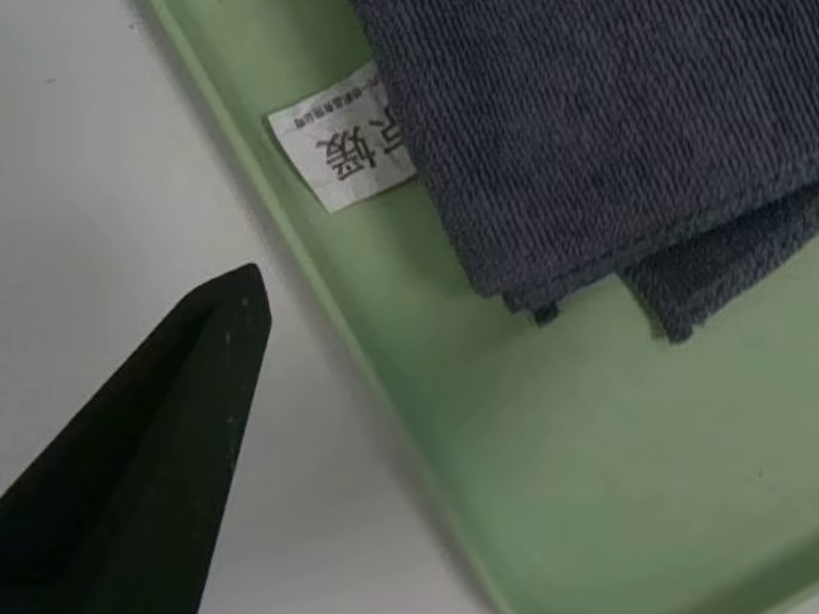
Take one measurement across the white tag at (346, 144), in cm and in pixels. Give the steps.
Real span ≈ 2.5 cm
Endpoints: (320, 92), (372, 196)
Span in pixels = √((372 − 320)² + (196 − 92)²) = 116 px
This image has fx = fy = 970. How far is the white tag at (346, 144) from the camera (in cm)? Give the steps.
Depth = focal length × real span ÷ span in pixels = 970 × 2.5 ÷ 116 = 20.9 cm
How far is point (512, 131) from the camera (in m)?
0.180
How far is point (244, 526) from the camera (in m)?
0.221
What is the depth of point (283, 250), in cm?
21.8
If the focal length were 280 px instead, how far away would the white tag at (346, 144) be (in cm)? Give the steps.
Depth = focal length × real span ÷ span in pixels = 280 × 2.5 ÷ 116 = 6.0 cm
